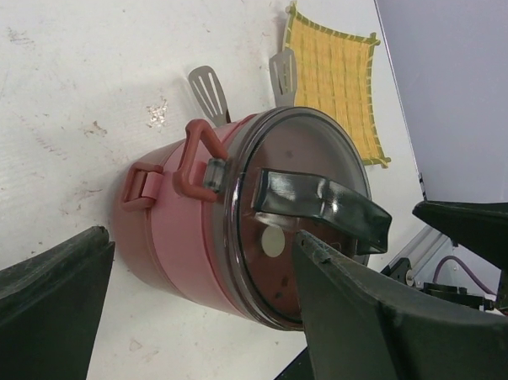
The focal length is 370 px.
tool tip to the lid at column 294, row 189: 0.071 m
